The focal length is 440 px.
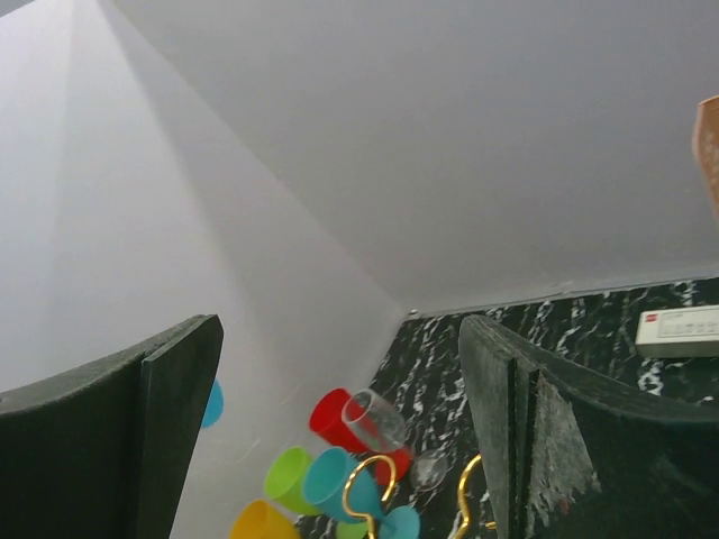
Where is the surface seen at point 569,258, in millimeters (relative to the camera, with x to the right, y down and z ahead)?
(352, -25, 743)

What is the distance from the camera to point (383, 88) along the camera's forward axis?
0.693 m

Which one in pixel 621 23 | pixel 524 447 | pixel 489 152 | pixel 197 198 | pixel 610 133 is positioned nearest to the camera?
pixel 524 447

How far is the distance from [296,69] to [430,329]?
1.925 ft

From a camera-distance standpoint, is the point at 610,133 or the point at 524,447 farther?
the point at 610,133

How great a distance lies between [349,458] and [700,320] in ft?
1.542

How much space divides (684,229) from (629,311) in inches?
5.34

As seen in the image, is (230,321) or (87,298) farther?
(230,321)

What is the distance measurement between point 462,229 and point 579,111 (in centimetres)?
29.7

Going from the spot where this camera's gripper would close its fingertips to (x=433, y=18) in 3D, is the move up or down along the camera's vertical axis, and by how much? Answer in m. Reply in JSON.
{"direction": "up", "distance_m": 0.355}

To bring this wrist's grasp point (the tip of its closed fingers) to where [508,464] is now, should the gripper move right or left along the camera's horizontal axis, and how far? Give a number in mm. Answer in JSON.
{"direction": "right", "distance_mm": 43}

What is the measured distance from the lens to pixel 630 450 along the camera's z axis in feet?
0.194

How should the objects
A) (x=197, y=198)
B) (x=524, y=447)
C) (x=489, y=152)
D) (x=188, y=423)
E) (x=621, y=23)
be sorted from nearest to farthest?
1. (x=524, y=447)
2. (x=188, y=423)
3. (x=621, y=23)
4. (x=489, y=152)
5. (x=197, y=198)

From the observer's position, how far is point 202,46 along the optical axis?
2.665ft

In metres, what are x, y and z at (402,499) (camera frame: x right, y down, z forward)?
(0.066, 0.353, 0.688)

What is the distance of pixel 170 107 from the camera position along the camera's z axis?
0.846m

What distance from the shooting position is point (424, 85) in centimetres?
65.5

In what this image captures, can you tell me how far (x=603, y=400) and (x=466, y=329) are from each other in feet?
0.228

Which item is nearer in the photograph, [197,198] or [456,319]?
[197,198]

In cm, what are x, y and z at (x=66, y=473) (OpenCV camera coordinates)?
(-4.7, 3.2, 7.0)

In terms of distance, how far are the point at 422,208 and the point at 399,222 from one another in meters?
0.077

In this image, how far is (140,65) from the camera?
0.824 metres

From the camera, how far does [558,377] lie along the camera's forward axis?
88 mm

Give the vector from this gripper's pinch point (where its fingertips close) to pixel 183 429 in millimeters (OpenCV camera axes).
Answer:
(-39, 25, -32)

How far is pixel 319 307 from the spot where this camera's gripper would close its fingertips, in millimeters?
832

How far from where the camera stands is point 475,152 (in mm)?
692

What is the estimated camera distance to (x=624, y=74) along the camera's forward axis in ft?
1.695
